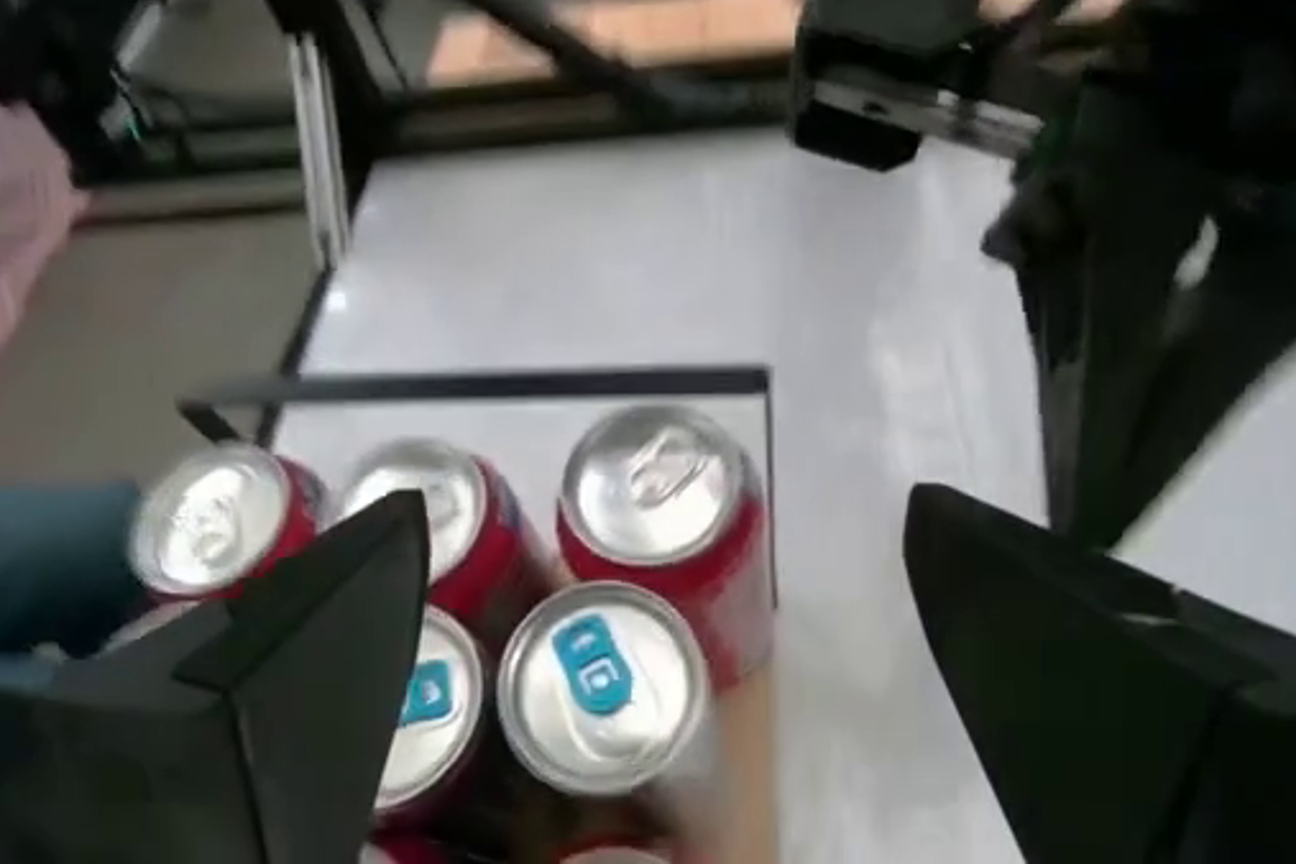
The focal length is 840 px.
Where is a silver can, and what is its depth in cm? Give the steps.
Position in the image: (604, 673)
Edge pixels: (506, 650), (716, 738)
Apparent size = √((716 − 506)² + (738 − 650)²) = 228 px
True size ≈ 5.6 cm
Distance = focal length × true size / apparent size = 840 × 5.6 / 228 = 20.6 cm
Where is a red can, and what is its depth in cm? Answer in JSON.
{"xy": [492, 586], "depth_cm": 25.2}
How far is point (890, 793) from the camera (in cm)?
33.4
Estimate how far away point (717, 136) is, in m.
0.583
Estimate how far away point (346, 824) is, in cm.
8.1
